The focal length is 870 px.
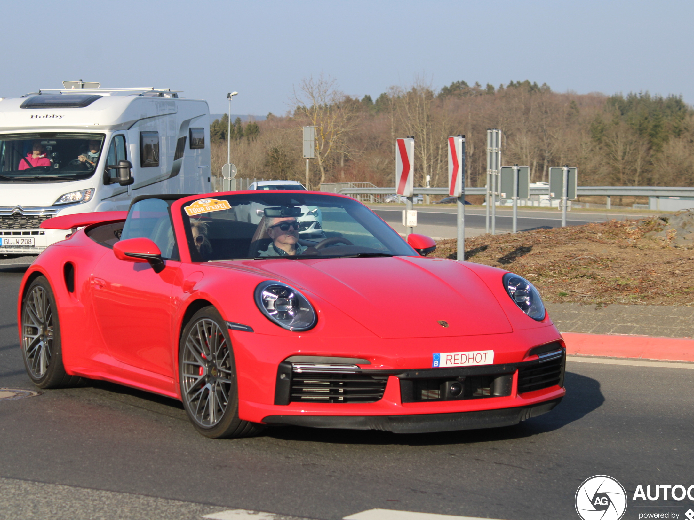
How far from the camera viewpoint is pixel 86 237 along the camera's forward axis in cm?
642

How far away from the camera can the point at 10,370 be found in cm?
694

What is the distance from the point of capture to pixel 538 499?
3746 mm

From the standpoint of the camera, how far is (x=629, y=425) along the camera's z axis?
5178 mm

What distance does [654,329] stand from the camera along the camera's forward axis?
27.7ft

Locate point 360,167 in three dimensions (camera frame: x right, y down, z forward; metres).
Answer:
(1.14, -7.70, 72.55)

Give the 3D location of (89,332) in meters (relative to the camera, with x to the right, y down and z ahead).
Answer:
(-1.74, 0.49, 5.93)

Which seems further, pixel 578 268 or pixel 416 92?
pixel 416 92

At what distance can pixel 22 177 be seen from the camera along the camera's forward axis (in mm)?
15262

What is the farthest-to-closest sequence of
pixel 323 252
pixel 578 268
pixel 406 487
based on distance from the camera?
pixel 578 268, pixel 323 252, pixel 406 487

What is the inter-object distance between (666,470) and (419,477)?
1232 mm

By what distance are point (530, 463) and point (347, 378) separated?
1.00 m

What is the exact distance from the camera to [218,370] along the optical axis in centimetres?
469

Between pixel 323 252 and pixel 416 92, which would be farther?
pixel 416 92

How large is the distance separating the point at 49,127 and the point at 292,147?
51163 mm

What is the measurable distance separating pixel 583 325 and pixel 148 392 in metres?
4.68

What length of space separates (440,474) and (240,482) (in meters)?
0.93

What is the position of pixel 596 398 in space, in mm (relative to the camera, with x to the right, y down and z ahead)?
(1706, 948, 5943)

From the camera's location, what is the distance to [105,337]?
5.75 m

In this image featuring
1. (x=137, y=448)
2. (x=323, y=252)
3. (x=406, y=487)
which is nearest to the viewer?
(x=406, y=487)

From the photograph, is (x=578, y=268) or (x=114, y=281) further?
(x=578, y=268)

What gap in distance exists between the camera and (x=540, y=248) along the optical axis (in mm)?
14481

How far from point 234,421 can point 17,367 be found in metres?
3.30
